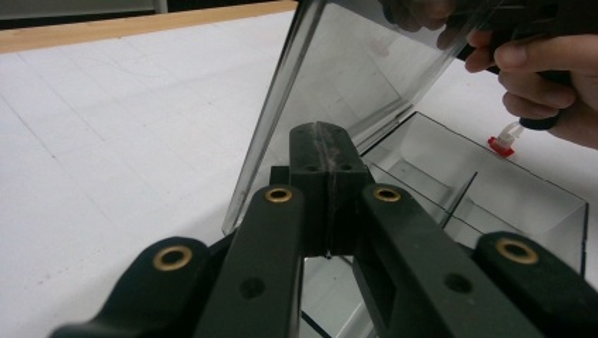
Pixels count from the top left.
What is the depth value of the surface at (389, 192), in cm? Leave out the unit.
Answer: 7.9
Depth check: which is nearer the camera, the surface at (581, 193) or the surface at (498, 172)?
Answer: surface at (498, 172)
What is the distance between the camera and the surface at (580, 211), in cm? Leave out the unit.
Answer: 18.4
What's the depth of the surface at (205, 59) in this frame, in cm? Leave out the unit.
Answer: 32.7
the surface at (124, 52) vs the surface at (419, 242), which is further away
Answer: surface at (124, 52)
